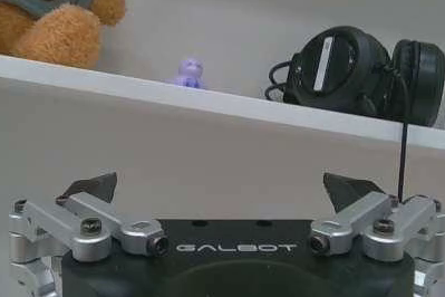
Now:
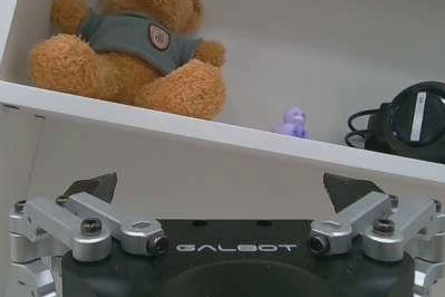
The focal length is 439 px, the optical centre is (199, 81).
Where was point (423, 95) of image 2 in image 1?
[329, 40]
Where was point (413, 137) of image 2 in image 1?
[316, 86]
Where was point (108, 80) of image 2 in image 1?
out of view
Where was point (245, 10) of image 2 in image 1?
out of view
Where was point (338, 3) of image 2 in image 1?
out of view
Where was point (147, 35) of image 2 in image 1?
out of view
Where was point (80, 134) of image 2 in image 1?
out of view
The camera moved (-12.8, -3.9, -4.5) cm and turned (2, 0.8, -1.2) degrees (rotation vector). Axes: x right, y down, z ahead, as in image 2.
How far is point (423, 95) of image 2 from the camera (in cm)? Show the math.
Same point in image 1: (329, 40)
Lens distortion: small
With the camera's turn undone = (329, 40) rotated by (-2, -0.8, 1.2) degrees = (323, 58)
Disparity in x = 323 − 423 = -100 px
Pixels from centre = 323 − 199 = 124 px
Depth = (focal length × move right − pixels from centre × move ahead) ÷ disparity = (439 × (-12.8) − 124 × (-4.5)) ÷ (-100) = (-5619.2 − (-558)) ÷ (-100) = -5061.2 ÷ (-100) = 50.6 cm
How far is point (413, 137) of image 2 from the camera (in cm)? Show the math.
Same point in image 1: (316, 86)
Lens distortion: small
With the camera's turn undone = (316, 86) rotated by (-2, -0.8, 1.2) degrees = (309, 104)
Disparity in x = 309 − 413 = -104 px
Pixels from centre = 309 − 199 = 110 px
Depth = (focal length × move right − pixels from centre × move ahead) ÷ disparity = (439 × (-12.8) − 110 × (-4.5)) ÷ (-104) = (-5619.2 − (-495)) ÷ (-104) = -5124.2 ÷ (-104) = 49.3 cm
